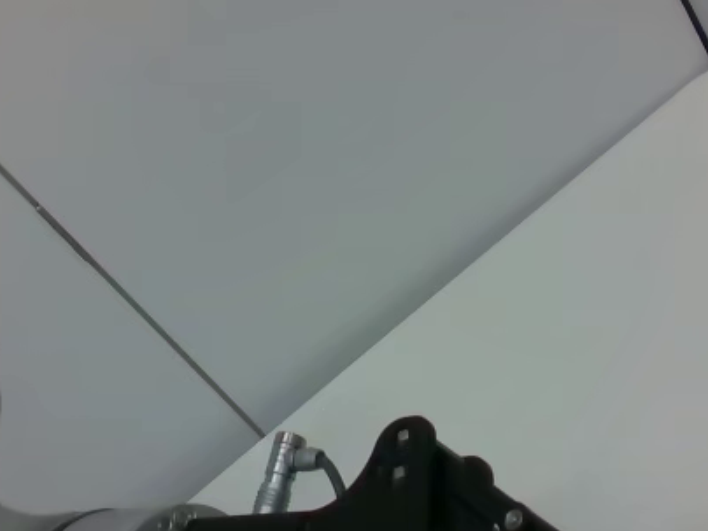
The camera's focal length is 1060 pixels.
- camera range to the point at [694, 300]: 0.586 m
- camera range to the point at [372, 44]: 0.681 m
- camera range to the point at [547, 223]: 0.729 m
- camera range to the point at [454, 304]: 0.717 m
- camera range to the point at [547, 205]: 0.746 m
